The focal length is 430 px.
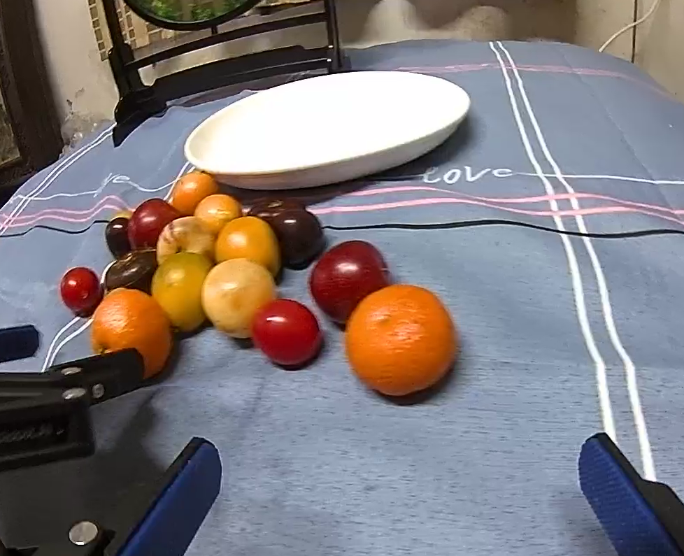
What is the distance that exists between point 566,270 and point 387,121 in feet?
0.81

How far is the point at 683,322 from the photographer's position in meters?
0.16

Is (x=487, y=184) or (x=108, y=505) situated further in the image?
(x=487, y=184)

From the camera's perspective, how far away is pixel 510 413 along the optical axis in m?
0.15

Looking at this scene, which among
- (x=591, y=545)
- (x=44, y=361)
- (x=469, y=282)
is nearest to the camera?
(x=591, y=545)

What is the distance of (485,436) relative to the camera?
145mm

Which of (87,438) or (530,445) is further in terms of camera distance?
(530,445)

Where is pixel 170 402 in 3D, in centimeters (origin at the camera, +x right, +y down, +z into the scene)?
(-8.2, 5.6, 18.4)

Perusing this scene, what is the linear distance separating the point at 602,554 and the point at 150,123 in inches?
26.70

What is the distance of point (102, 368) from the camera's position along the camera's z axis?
0.482 ft

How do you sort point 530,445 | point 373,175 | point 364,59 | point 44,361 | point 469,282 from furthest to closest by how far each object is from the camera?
1. point 364,59
2. point 373,175
3. point 44,361
4. point 469,282
5. point 530,445

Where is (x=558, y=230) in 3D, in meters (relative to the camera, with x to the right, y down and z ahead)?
(0.121, -0.029, 0.221)

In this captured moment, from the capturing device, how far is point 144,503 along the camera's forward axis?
0.07 metres

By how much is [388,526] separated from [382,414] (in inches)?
1.85

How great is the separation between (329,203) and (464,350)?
15.0cm

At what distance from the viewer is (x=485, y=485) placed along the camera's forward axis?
0.13 m

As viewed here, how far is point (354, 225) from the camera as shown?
0.872 feet

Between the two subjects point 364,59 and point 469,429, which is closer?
point 469,429

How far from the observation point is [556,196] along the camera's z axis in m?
0.24

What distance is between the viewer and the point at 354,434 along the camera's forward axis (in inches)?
6.22

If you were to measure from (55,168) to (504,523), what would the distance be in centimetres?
68.1

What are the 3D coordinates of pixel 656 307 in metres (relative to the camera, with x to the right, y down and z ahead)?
(0.150, 0.011, 0.167)

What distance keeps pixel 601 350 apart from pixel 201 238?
21.9 centimetres
